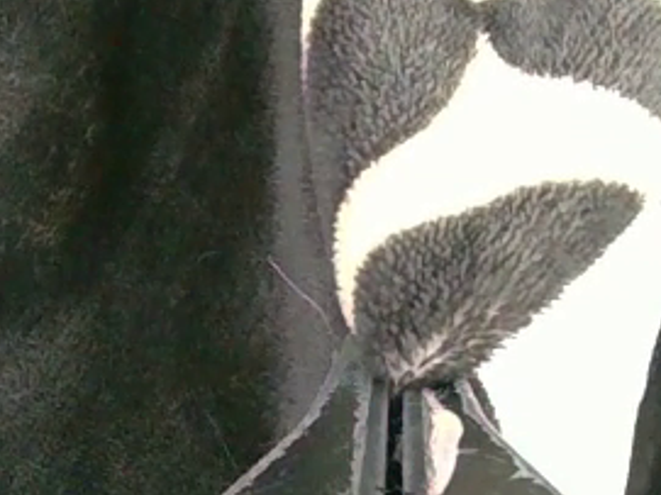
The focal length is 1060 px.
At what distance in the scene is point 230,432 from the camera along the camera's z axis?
0.669 feet

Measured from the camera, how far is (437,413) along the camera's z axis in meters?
0.110

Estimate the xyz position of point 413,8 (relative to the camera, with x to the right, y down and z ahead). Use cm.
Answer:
(1.3, -3.6, 15.7)

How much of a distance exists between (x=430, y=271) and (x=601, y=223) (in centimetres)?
2.6

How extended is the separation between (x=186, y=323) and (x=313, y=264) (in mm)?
27

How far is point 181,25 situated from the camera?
0.213m

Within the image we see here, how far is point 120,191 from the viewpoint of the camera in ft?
0.674

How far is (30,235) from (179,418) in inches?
1.72

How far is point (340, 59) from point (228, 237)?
0.064 metres

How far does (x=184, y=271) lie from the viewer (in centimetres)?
20.6

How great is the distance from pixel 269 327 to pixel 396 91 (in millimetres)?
72

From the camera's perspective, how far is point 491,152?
0.471 feet

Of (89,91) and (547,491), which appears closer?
(547,491)

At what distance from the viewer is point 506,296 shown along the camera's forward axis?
0.132 m

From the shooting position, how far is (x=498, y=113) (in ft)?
0.484

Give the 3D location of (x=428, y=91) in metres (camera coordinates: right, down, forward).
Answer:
(0.014, -0.022, 0.149)

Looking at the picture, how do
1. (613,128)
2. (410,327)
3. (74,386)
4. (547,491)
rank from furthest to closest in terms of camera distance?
(74,386) → (613,128) → (410,327) → (547,491)

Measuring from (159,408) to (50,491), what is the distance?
0.024m

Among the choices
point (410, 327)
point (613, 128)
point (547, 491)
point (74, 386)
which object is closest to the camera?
point (547, 491)

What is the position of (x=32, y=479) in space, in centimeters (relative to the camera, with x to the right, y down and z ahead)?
(-5.3, 4.2, 19.4)

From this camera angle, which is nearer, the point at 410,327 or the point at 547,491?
the point at 547,491

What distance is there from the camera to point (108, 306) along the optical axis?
20.3 cm
